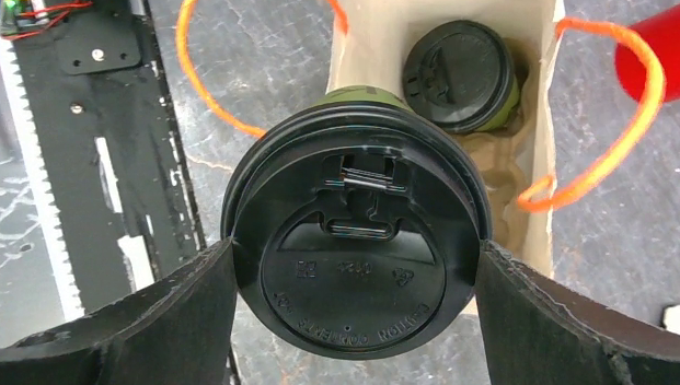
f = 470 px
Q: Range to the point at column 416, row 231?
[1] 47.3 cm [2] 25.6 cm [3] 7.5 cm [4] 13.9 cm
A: [4] 13.9 cm
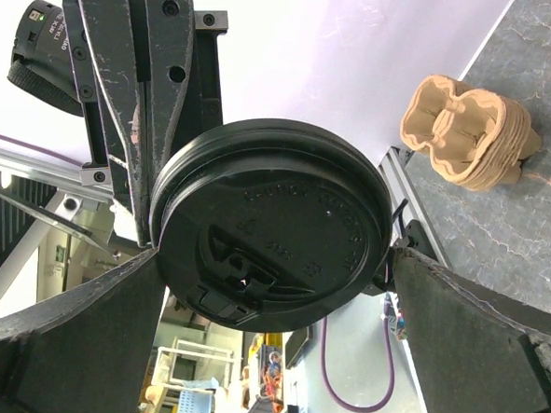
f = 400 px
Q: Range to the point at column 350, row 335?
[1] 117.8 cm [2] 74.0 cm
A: [2] 74.0 cm
